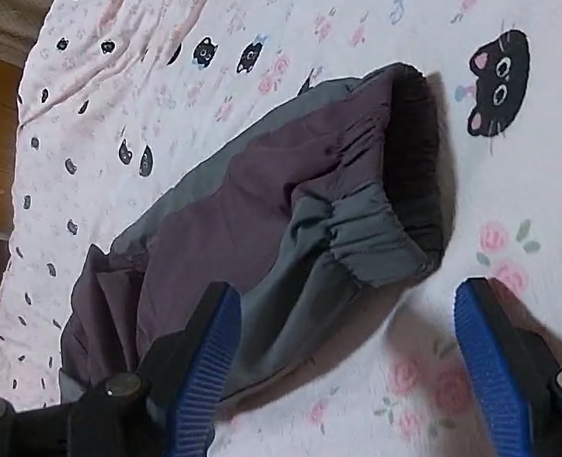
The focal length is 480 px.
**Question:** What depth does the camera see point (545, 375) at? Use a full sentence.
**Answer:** Seen from the camera, point (545, 375) lies at a depth of 7.2 cm.

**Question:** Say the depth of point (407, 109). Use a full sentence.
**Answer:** From where the picture was taken, point (407, 109) is about 14.3 cm away.

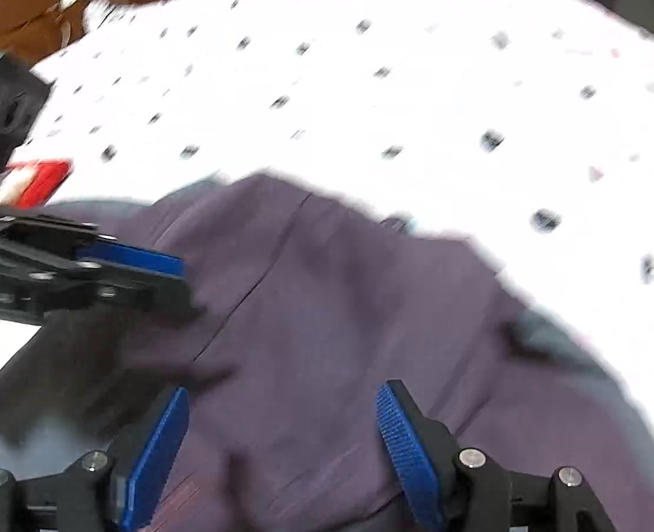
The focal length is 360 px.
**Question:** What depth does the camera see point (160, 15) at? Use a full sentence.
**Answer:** Seen from the camera, point (160, 15) lies at a depth of 70.8 cm.

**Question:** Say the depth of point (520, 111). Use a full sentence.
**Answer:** From where the picture was taken, point (520, 111) is about 42.3 cm away.

